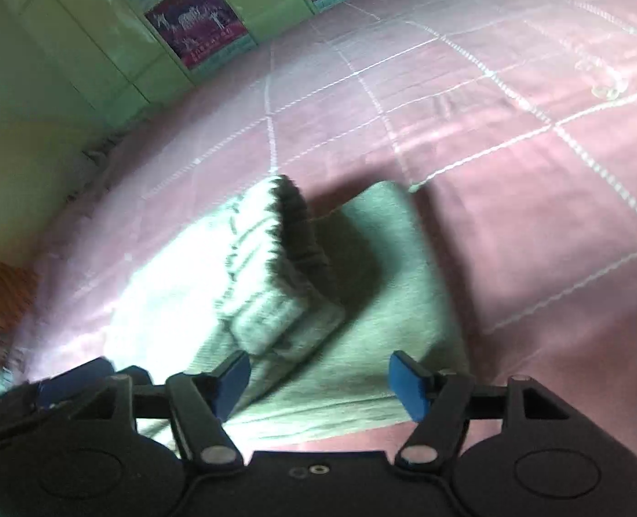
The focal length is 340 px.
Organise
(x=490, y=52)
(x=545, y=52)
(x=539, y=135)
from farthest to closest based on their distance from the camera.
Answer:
(x=490, y=52)
(x=545, y=52)
(x=539, y=135)

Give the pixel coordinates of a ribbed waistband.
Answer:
[279,279]

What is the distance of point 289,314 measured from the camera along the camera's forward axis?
0.187 m

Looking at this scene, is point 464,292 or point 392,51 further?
point 392,51

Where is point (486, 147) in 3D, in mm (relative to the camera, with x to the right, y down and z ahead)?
(151, -103, 267)

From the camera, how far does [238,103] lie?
0.646m

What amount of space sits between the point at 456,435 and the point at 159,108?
6.638 ft

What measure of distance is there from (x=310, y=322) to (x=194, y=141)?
1.952 ft

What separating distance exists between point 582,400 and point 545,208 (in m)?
0.140

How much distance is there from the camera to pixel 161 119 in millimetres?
1127

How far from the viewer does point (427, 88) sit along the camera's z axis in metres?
0.365

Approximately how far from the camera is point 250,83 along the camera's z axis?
738 millimetres

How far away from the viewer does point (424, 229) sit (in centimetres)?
23.3

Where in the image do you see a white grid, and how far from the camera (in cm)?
[534, 105], 26.6 cm

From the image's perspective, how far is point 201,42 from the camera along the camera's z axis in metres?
1.460

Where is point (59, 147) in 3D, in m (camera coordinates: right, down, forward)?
(-1.266, -0.560, 1.220)

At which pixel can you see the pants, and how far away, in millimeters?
(374, 287), 218 millimeters

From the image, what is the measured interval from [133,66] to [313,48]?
1.418 meters

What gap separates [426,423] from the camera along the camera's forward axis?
6.5cm

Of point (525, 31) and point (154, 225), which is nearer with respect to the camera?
point (525, 31)
